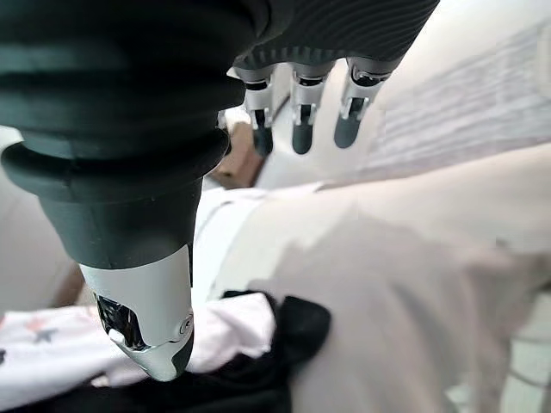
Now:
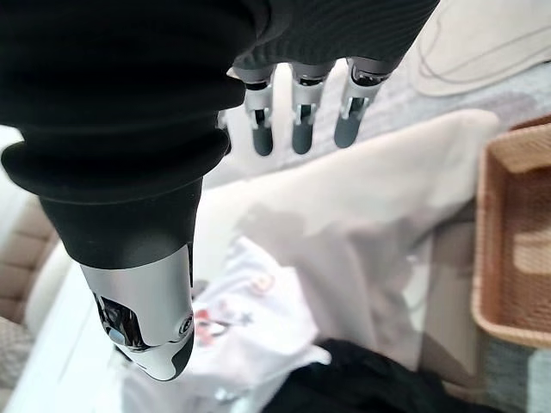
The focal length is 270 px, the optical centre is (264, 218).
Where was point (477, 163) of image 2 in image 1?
out of view
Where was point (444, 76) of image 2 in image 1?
out of view
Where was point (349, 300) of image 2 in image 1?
[456, 338]
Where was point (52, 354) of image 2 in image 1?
hidden
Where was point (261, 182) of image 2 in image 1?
[355, 192]
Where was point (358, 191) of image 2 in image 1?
[479, 214]
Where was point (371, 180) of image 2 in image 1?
[496, 203]
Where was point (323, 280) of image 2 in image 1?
[426, 311]
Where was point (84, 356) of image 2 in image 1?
hidden
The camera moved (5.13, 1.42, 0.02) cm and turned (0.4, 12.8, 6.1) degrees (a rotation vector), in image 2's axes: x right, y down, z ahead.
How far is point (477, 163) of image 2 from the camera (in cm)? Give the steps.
In image 1: out of view, so can't triangulate
Depth ~ 43.5 cm
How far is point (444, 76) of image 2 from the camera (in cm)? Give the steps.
In image 1: out of view, so can't triangulate
Depth ~ 79.4 cm
